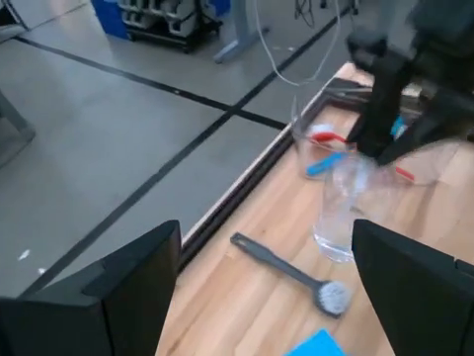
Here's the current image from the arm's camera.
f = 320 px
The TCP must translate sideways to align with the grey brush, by 10.1 centimeters right.
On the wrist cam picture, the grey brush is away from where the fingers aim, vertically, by 20.9 centimeters down.
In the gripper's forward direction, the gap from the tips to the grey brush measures 22.7 centimeters.
